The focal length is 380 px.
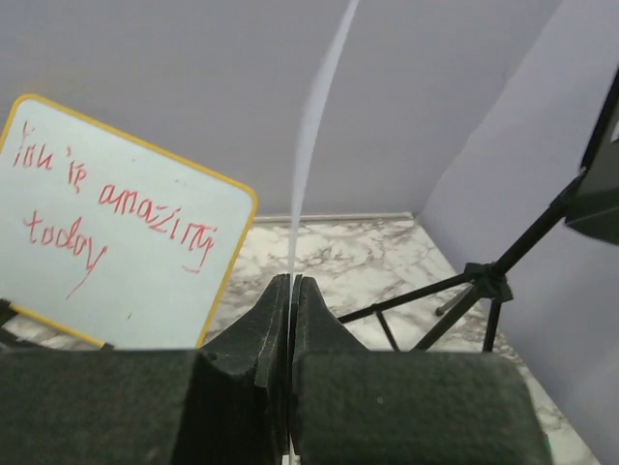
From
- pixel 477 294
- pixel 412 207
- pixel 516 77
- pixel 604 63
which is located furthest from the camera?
pixel 412 207

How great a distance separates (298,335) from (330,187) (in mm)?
800

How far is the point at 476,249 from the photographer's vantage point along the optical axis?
920mm

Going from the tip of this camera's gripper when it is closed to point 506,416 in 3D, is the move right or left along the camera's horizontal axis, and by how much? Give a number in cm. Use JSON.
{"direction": "right", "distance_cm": 2.2}

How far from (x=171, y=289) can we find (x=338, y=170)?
46.7 centimetres

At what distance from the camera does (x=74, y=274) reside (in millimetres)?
508

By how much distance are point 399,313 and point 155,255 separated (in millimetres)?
490

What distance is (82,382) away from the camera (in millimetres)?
32

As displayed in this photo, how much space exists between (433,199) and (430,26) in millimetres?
477

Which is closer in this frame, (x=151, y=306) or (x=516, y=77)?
(x=151, y=306)

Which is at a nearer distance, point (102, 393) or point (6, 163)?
point (102, 393)

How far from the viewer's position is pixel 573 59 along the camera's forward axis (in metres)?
0.71

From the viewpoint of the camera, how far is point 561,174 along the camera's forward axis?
0.74 meters

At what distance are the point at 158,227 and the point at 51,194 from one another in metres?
0.15

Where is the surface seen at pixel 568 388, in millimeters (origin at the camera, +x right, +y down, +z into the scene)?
(500, 296, 733)

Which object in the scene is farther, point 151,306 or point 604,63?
point 604,63

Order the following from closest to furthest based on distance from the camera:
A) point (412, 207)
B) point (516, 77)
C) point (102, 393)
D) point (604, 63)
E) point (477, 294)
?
point (102, 393)
point (477, 294)
point (604, 63)
point (516, 77)
point (412, 207)

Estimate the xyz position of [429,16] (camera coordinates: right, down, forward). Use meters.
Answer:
(0.201, -0.377, 0.643)

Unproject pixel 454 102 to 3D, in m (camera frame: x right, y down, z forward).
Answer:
(0.306, -0.292, 0.816)

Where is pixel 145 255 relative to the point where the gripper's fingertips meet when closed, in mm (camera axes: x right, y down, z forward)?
(-216, 5, 355)

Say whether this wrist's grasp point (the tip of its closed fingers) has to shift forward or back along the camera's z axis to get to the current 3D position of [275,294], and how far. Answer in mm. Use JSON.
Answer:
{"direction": "back", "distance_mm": 32}

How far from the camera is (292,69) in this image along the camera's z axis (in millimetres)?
615

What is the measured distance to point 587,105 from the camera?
2.282 ft

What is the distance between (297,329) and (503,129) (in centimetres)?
90.8

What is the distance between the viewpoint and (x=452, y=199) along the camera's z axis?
982mm

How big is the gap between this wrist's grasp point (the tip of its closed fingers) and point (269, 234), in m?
0.67

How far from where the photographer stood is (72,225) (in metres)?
0.50
